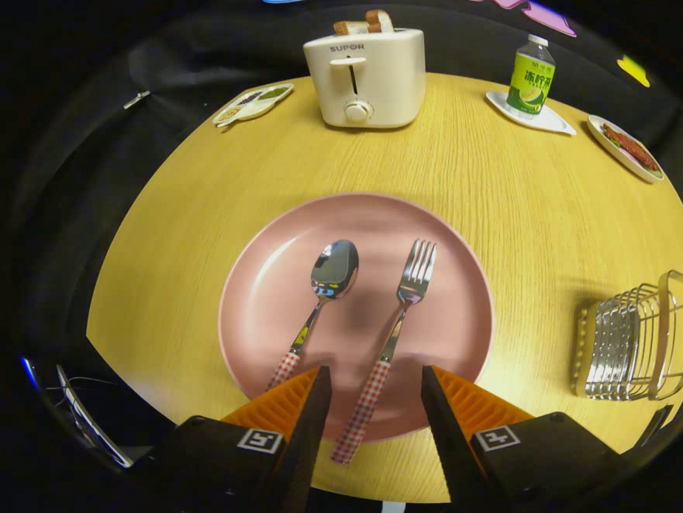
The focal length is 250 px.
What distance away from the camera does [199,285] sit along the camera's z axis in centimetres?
22.7

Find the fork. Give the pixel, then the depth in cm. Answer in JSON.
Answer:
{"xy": [388, 342], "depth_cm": 15.5}

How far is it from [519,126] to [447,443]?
1.383 ft

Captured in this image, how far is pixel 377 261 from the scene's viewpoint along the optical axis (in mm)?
193

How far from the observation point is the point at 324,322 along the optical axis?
17.8cm

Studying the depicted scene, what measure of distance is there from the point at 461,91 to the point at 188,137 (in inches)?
22.34

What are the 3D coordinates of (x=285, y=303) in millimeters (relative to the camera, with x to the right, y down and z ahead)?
(-44, 40, 189)

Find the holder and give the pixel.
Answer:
(639,335)

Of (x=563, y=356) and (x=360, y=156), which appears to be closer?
(x=563, y=356)

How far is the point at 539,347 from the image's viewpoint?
13.6 centimetres

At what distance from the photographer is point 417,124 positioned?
284mm

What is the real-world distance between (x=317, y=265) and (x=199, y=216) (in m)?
0.190

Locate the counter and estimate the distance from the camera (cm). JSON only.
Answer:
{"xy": [496, 187], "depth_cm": 21.4}

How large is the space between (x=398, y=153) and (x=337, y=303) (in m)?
0.199

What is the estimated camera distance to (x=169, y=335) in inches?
8.27

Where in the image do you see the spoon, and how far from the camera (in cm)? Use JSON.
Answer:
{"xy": [325, 295], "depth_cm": 18.5}

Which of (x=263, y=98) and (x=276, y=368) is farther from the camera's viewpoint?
(x=263, y=98)

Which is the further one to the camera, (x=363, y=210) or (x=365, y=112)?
(x=365, y=112)

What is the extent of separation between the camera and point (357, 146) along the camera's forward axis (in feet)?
0.911

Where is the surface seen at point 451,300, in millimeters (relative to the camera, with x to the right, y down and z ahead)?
(77, 35, 165)

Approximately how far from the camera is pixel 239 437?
6.1 centimetres

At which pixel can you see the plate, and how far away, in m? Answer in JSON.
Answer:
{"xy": [280, 296], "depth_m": 0.192}
